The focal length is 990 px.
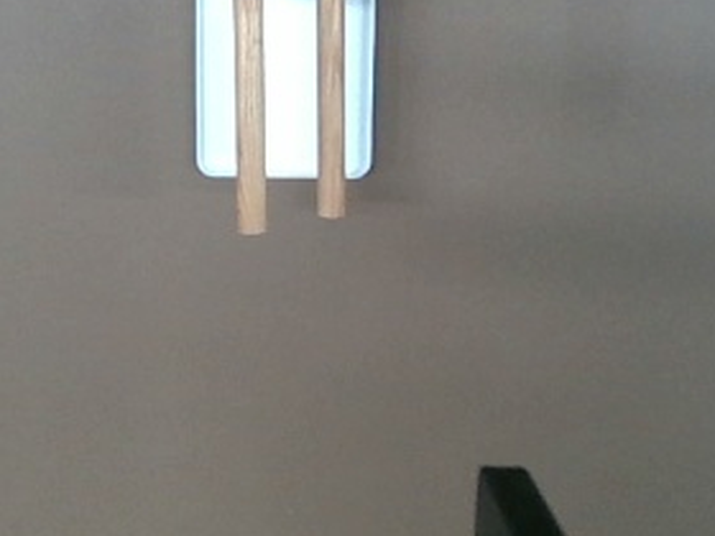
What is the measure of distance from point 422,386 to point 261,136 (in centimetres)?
25.1

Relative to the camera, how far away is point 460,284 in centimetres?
64.0

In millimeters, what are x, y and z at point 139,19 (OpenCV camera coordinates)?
(-132, -150, 578)

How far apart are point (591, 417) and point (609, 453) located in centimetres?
2.8

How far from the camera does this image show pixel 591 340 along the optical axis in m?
0.655

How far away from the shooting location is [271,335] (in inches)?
25.37

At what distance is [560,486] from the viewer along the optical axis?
0.685m

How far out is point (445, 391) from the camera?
662 millimetres

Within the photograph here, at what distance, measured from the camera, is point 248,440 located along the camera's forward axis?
666mm

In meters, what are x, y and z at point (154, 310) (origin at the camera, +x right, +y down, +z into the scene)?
(-0.131, 0.027, 0.636)

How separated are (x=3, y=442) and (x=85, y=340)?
3.72 inches

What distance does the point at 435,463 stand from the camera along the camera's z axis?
0.677m

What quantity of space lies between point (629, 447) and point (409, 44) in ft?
0.982

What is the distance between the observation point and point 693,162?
2.042ft

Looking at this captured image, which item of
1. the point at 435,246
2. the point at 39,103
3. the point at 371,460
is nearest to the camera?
the point at 39,103

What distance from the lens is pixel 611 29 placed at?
0.595 m

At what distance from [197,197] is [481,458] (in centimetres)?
25.2

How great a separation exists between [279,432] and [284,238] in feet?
0.434

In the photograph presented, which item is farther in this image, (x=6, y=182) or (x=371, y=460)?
(x=371, y=460)

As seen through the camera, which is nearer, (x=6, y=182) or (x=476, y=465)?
(x=6, y=182)

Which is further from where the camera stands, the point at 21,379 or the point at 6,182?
the point at 21,379

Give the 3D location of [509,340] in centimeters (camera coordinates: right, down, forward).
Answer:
(9.4, 4.5, 65.2)

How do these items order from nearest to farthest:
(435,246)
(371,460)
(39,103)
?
(39,103), (435,246), (371,460)
